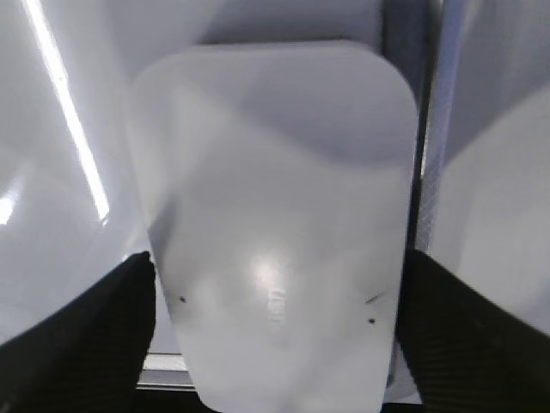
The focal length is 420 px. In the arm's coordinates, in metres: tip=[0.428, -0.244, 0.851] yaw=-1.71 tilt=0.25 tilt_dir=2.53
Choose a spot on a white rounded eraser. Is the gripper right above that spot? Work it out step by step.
White rounded eraser: pixel (275, 173)
Where the gripper would land: (272, 279)
Offset right in the picture ≈ 0.001 m
Offset up in the picture ≈ 0.037 m
Picture right, in the arm's axes = (cos(yaw), sin(yaw)) = (cos(-1.71), sin(-1.71)) = (-0.139, -0.990)
Picture up, in the arm's axes = (-sin(yaw), cos(yaw)) = (0.990, -0.139)
Move = offset right × picture right + offset up × picture up = 0.001 × (-0.139, -0.990) + 0.037 × (0.990, -0.139) = (0.036, -0.006) m
New position = tip + move = (0.428, -0.244) + (0.036, -0.006) = (0.464, -0.250) m
Length of the move = √(0.036² + (-0.006)²) = 0.036 m
Lined up (within 0.02 m)? 0.036 ≥ 0.02, so no
